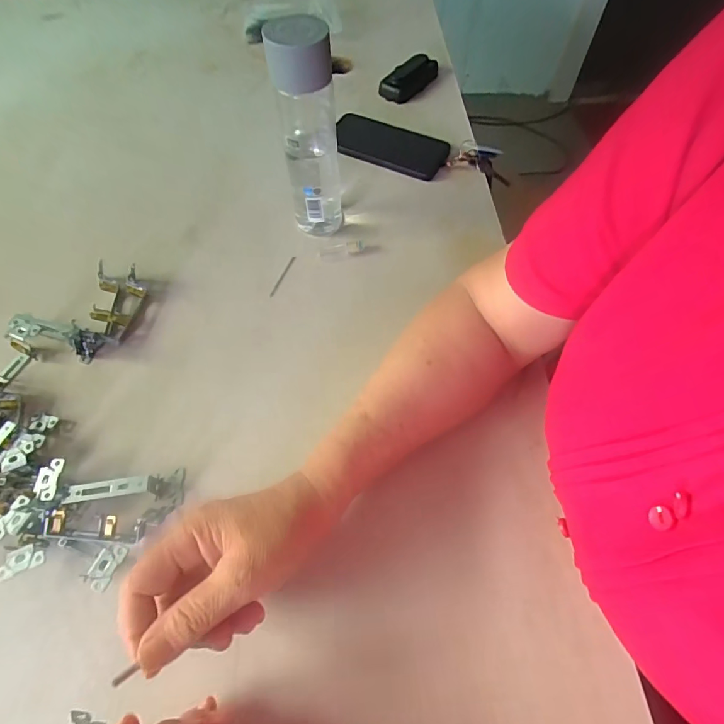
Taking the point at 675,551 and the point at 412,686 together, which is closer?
the point at 675,551

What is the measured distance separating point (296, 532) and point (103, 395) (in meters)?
0.260

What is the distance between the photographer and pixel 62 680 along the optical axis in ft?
0.987

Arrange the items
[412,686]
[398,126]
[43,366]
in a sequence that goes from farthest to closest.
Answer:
[398,126], [43,366], [412,686]

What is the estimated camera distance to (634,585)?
20.7 cm

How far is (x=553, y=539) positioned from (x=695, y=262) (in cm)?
23.6

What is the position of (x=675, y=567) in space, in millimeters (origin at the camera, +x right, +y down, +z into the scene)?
(144, 94, 192)

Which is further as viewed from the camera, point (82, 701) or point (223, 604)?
point (82, 701)

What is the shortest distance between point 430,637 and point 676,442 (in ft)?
0.707

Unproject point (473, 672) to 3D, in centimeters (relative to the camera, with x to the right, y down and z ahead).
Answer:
(7.8, 21.7, 29.3)

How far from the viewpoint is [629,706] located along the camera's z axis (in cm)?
28.0

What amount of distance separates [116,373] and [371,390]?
0.862 feet

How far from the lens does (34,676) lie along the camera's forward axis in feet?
0.996

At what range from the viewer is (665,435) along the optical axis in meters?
0.207

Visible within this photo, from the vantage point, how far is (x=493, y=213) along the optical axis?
0.519m

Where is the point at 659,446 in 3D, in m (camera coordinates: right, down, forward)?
(0.149, 0.042, 0.209)

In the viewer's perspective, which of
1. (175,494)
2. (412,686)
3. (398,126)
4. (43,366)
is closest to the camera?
(412,686)

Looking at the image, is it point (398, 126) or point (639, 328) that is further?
point (398, 126)

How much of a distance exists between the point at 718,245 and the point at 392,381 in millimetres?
205

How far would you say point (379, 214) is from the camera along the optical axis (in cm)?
53.3

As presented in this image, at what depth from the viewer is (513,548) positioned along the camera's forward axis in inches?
13.14

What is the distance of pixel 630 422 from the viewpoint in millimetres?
220
